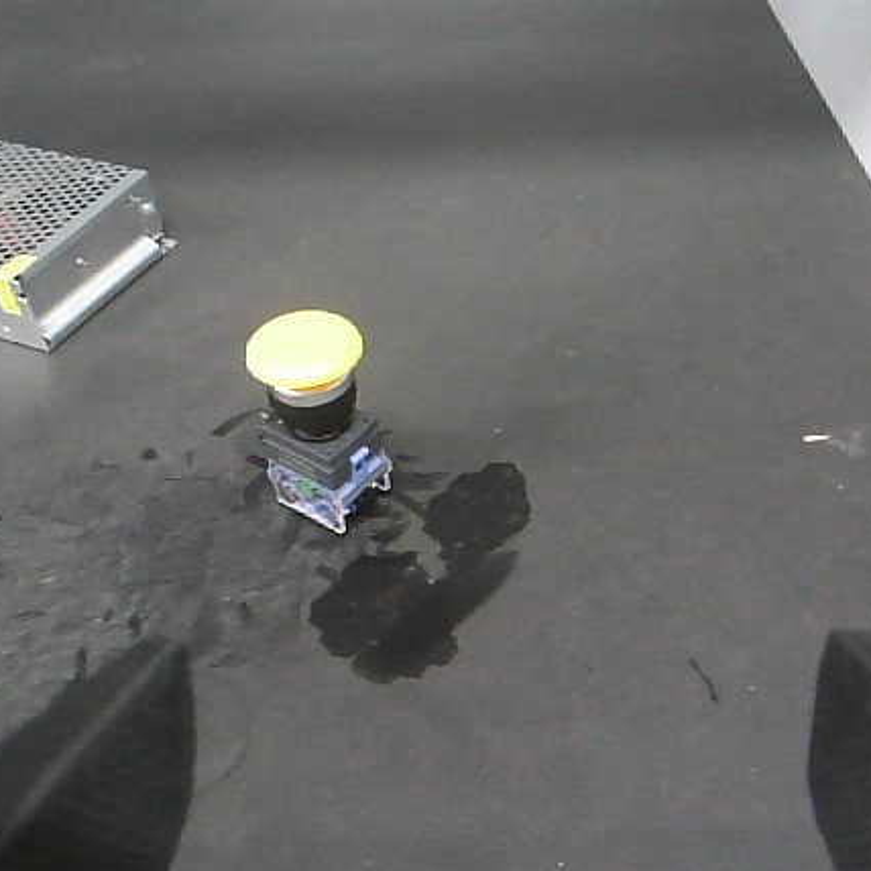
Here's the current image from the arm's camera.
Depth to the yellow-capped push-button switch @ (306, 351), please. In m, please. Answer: 0.334
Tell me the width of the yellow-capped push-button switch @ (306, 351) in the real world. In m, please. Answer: 0.038
